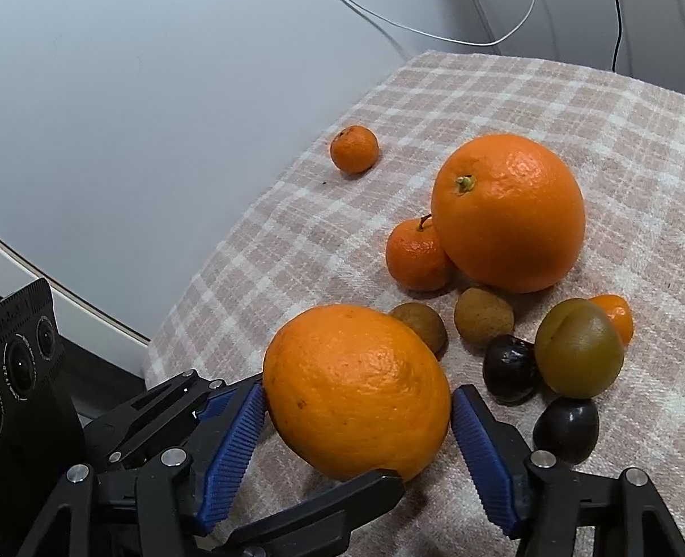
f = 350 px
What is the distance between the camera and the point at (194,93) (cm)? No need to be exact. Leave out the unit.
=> 26
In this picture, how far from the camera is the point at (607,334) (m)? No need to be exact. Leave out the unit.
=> 0.08
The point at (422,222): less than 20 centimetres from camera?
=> Yes.
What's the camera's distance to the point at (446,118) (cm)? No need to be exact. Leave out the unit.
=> 25
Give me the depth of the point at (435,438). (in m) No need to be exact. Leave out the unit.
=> 0.10
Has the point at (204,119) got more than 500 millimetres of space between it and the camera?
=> No.
